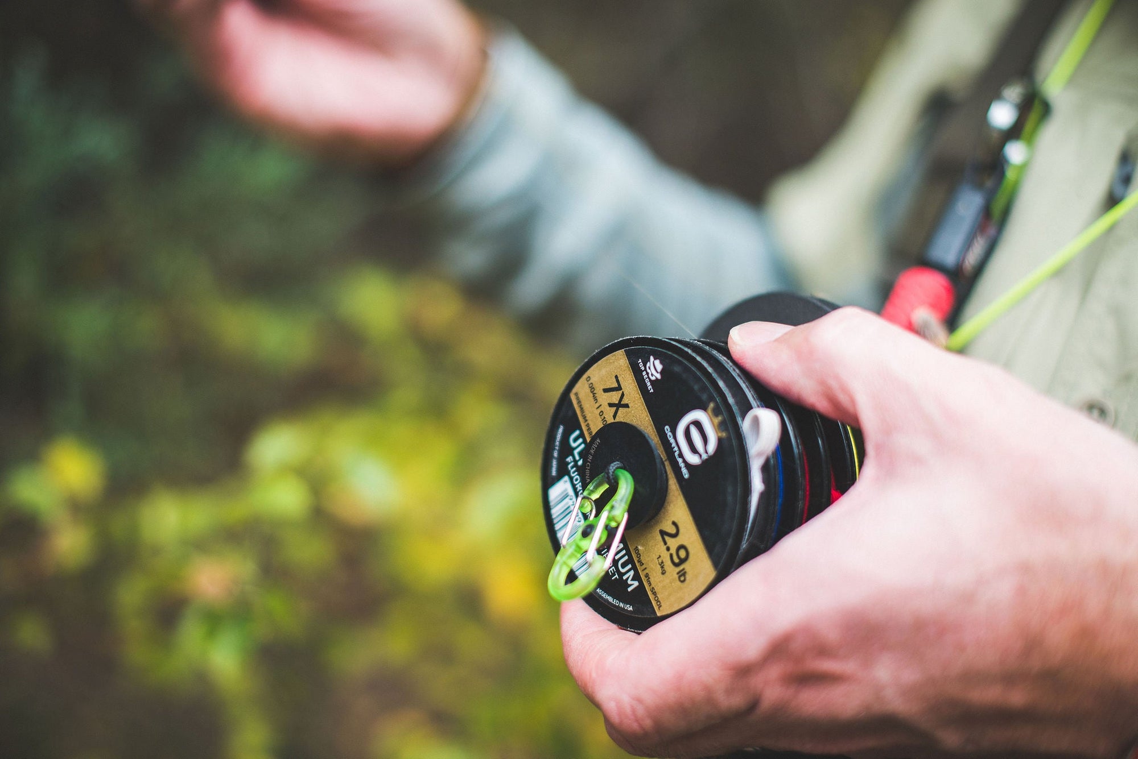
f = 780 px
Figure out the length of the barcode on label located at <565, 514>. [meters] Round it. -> 0.02
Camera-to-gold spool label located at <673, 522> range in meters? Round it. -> 0.15
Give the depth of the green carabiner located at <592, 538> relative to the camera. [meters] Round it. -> 0.15
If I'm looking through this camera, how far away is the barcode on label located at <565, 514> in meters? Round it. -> 0.16
